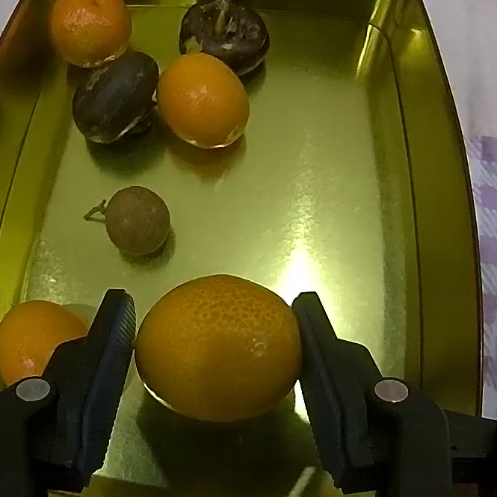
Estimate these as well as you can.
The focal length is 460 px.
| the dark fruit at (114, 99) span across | 0.039 m |
